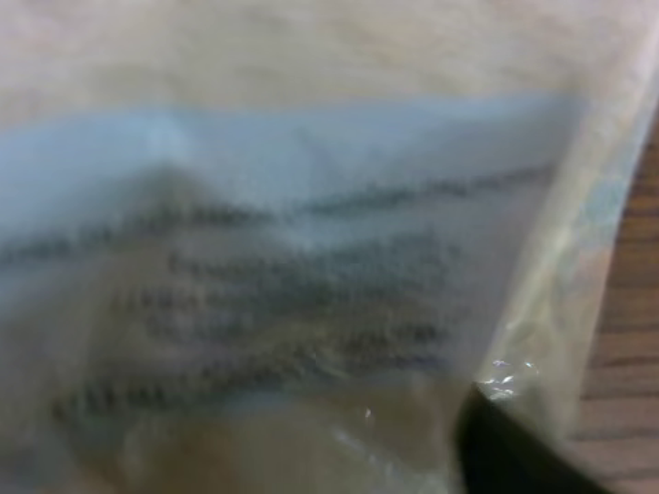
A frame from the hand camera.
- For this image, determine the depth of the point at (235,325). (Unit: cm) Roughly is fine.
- ~10 cm
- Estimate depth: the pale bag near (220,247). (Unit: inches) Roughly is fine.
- ~4 in
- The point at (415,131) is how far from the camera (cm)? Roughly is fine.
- ~9 cm
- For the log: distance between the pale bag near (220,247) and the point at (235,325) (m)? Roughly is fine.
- ~0.02 m
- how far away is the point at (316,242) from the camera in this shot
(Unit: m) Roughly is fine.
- ~0.09 m
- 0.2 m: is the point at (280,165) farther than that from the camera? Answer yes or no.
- no
